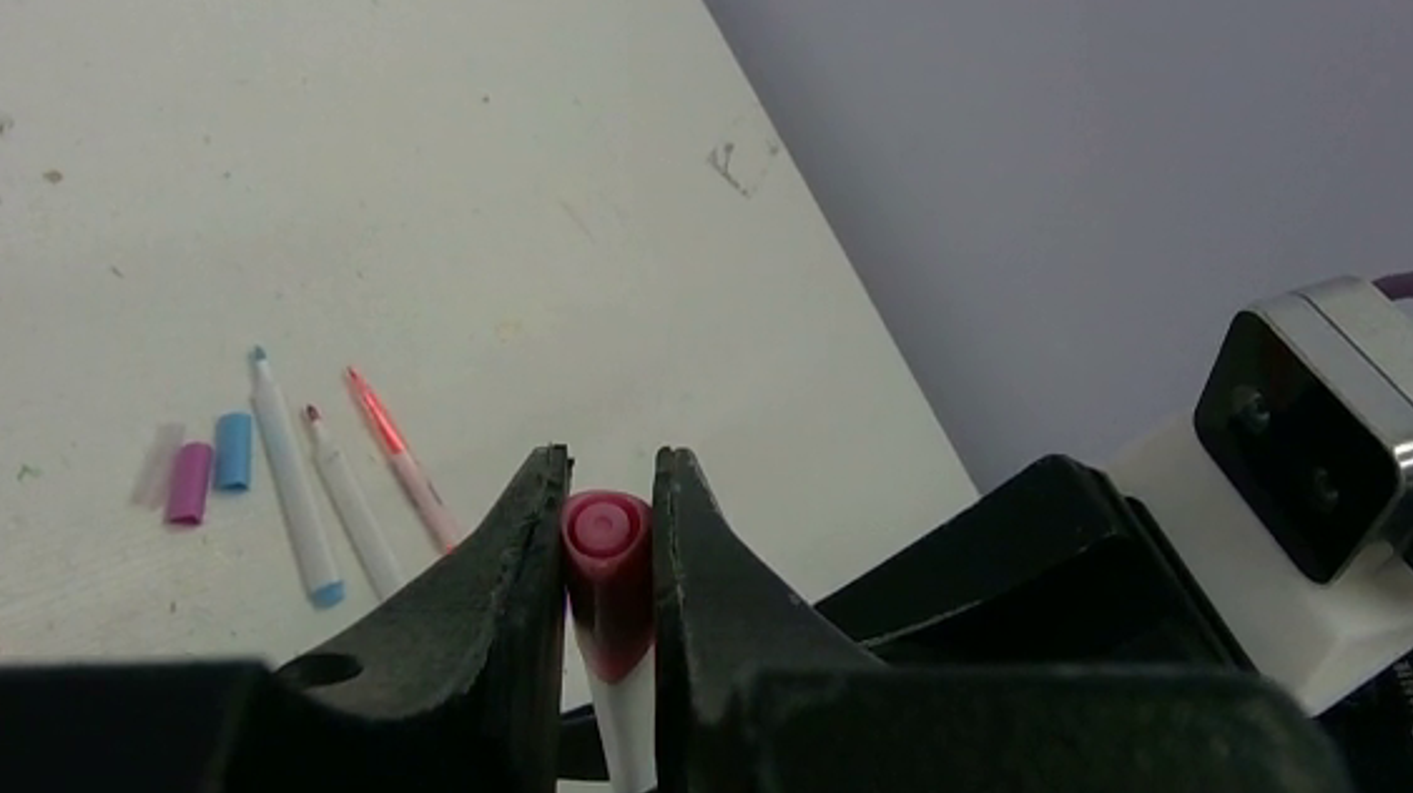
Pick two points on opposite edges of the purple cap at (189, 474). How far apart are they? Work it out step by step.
Actual size ≈ 3.4 cm
Endpoints: (182, 526), (195, 440)
Apparent size = √((195 − 182)² + (526 − 440)²) = 87 px
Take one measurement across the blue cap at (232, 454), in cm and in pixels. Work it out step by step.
Actual size ≈ 3.3 cm
Endpoints: (232, 412), (232, 493)
Apparent size = 493 − 412 = 81 px
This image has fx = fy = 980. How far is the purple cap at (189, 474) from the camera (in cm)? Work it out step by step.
Depth = focal length × actual size / apparent size = 980 × 3.4 / 87 = 38.3 cm
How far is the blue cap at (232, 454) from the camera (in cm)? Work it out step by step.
Depth = focal length × actual size / apparent size = 980 × 3.3 / 81 = 39.9 cm
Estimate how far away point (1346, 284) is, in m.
0.172
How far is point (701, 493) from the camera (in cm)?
12.3
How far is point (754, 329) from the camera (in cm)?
66.2
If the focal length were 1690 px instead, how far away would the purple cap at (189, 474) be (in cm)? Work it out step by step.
Depth = focal length × actual size / apparent size = 1690 × 3.4 / 87 = 66.0 cm
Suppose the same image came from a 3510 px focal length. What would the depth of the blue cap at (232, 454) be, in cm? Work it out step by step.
Depth = focal length × actual size / apparent size = 3510 × 3.3 / 81 = 143.0 cm
